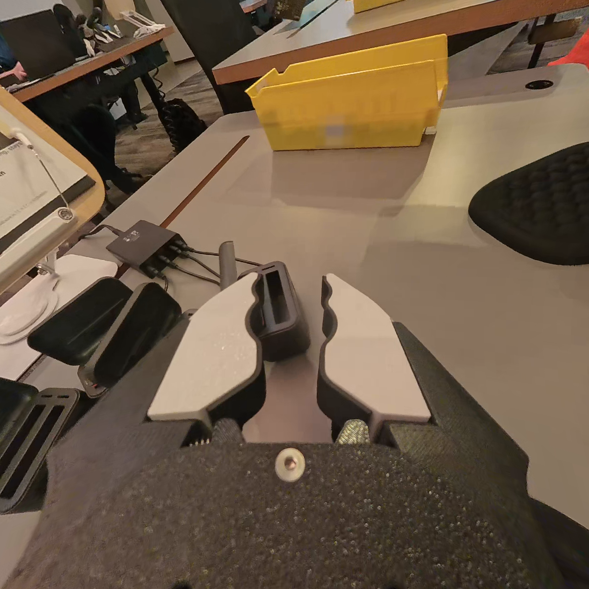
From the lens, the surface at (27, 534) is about 7.4 inches away.
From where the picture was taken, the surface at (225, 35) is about 41.0 inches away.
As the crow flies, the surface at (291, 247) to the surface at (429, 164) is 9.1 inches.
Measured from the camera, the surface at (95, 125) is 70.3 inches away.
